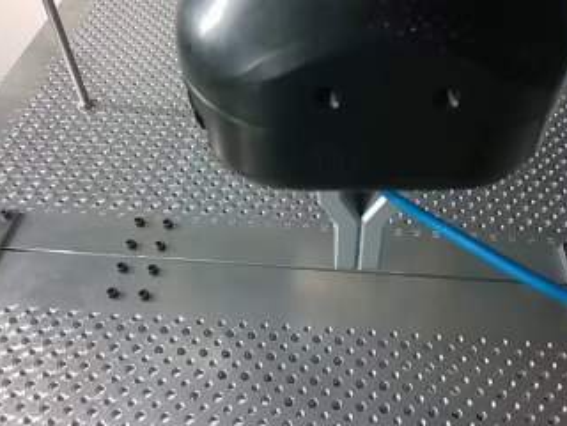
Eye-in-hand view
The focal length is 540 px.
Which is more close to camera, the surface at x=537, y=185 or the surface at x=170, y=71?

The surface at x=537, y=185

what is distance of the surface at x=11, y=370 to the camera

Approximately 0.478 m

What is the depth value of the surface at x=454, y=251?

Approximately 0.550 m

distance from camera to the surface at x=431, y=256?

Approximately 0.546 m

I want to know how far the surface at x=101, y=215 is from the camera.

Approximately 0.596 m

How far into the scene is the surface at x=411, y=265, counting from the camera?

Approximately 0.539 m

